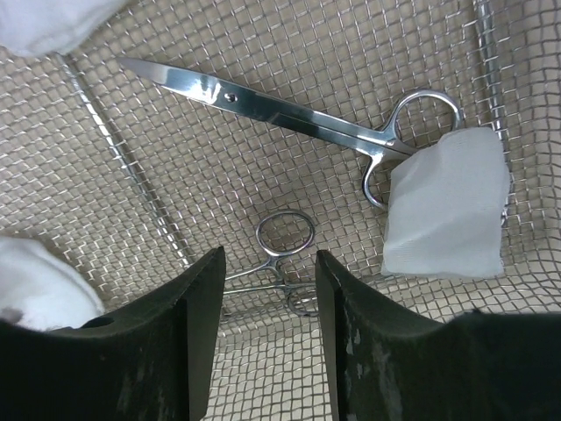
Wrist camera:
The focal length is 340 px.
Prompt: What's the depth of point (275, 159) in this frame (inches)? Number only.
Response: 6.0

Prompt: Please compare point (344, 338) and point (112, 105) and say which is nearer to the camera.
Response: point (344, 338)

Prompt: the depth at point (14, 250) (inches)? Number only.
Response: 6.7

Prompt: camera to point (138, 283) distance pls
Use inches. Number only.
Response: 7.5

Prompt: How far back from the lens is point (349, 198) (inches)? Number only.
Response: 6.2

